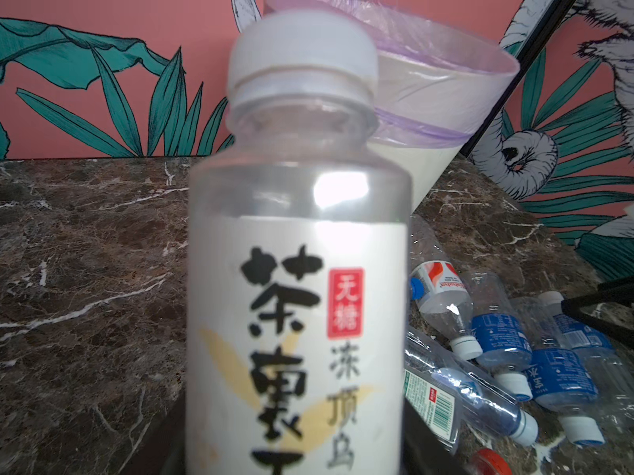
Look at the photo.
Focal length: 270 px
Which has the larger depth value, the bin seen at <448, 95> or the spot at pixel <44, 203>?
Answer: the spot at pixel <44, 203>
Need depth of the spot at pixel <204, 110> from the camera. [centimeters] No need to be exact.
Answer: approximately 53 centimetres
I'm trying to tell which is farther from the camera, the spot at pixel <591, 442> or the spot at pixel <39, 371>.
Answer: the spot at pixel <591, 442>
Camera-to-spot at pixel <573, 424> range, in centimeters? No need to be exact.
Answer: approximately 34 centimetres
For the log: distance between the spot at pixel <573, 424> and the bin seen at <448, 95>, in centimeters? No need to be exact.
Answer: approximately 38 centimetres
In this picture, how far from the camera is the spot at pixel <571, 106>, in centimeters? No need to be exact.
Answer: approximately 68 centimetres
